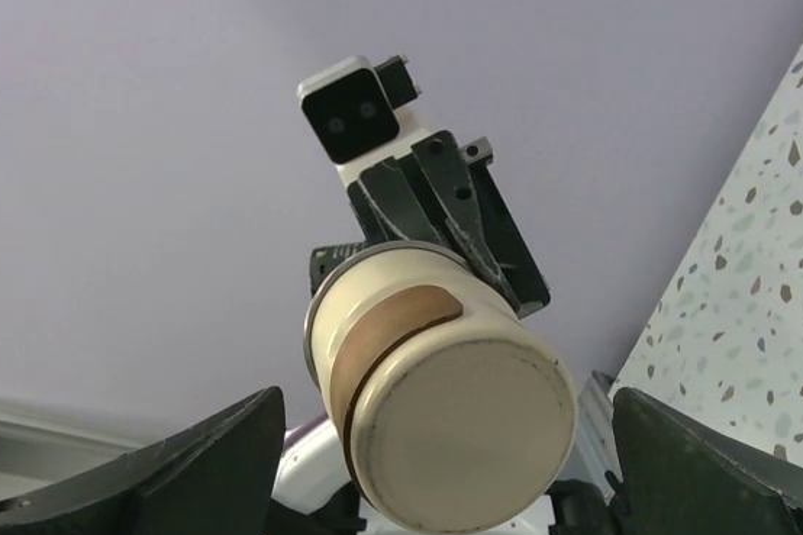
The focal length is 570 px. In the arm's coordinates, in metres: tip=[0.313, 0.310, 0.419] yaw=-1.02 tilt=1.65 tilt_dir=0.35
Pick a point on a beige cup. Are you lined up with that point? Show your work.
Beige cup: pixel (452, 408)
Spot straight below the gripper: (458, 402)
Offset right in the image: about 0.001 m
Offset up in the image: about -0.004 m
Image right, in the arm's axes = (cos(yaw), sin(yaw)) = (cos(-1.02), sin(-1.02)) = (0.523, -0.852)
Image up, in the arm's axes = (-sin(yaw), cos(yaw)) = (0.852, 0.523)
Move = offset right * image right + offset up * image up = 0.001 * (0.523, -0.852) + (-0.004) * (0.852, 0.523) = (-0.003, -0.003) m
New position = tip + move = (0.313, 0.310) + (-0.003, -0.003) = (0.310, 0.307) m
Length of the move = sqrt((-0.003)^2 + (-0.003)^2) = 0.004 m
Lined up (within 0.02 m)? 0.004 < 0.02, so yes
